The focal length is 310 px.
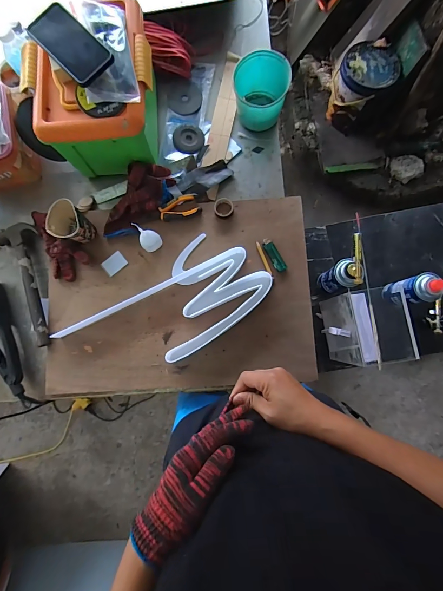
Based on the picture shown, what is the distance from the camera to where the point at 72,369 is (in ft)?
2.223

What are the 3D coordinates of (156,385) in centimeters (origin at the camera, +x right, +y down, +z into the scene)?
(-14.4, 19.7, 67.7)

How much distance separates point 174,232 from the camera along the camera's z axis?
0.715 meters

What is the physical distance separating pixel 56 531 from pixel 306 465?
1.444 meters

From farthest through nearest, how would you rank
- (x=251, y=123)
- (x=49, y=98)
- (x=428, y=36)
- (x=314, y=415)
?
(x=428, y=36)
(x=251, y=123)
(x=49, y=98)
(x=314, y=415)

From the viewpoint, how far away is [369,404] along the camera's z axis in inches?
53.59

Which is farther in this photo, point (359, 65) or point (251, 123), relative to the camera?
point (359, 65)

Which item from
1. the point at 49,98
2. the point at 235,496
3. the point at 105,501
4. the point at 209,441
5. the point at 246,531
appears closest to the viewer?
the point at 246,531

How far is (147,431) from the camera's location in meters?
1.380

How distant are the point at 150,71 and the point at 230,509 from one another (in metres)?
0.725

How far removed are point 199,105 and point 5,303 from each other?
66.8 cm

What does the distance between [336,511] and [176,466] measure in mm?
174

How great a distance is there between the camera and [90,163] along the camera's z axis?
0.676 m

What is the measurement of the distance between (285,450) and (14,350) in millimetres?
634

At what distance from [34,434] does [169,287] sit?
1.199 metres

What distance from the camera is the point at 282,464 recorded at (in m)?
0.347

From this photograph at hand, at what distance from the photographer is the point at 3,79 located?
76.0cm

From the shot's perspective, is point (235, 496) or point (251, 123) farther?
point (251, 123)

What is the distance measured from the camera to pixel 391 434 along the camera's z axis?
1.332 meters

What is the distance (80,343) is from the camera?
2.265 feet

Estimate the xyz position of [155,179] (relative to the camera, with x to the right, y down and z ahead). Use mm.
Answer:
(-146, -256, 678)

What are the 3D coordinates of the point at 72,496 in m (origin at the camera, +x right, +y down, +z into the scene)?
(-0.643, 0.865, 1.328)
